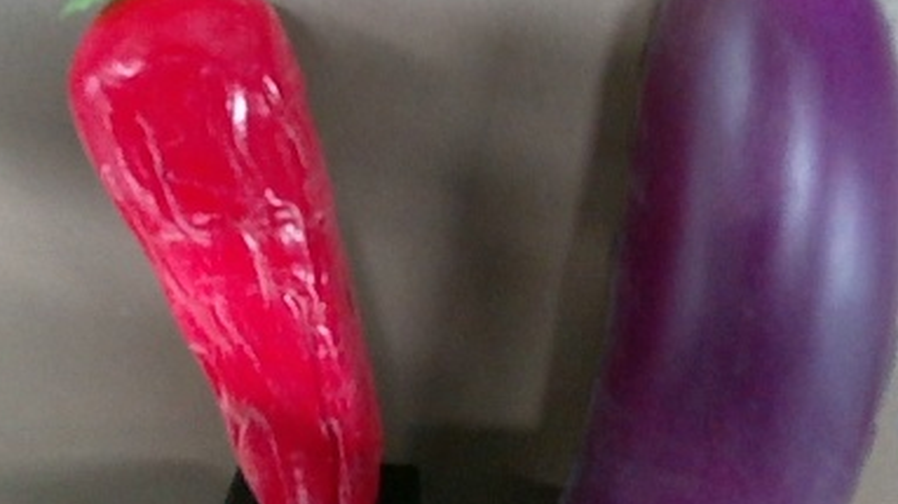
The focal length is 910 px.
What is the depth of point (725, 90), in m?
0.120
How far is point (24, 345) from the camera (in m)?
0.142
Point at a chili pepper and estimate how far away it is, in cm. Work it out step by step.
Location: (242, 249)
Endpoints: (164, 295), (343, 247)
Size in the image = √((343 − 164)² + (295 − 247)²) = 185 px
Physical size ≈ 2.4 cm
Depth = focal length × physical size ÷ size in the image = 910 × 2.4 ÷ 185 = 11.8 cm
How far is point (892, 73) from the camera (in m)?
0.124
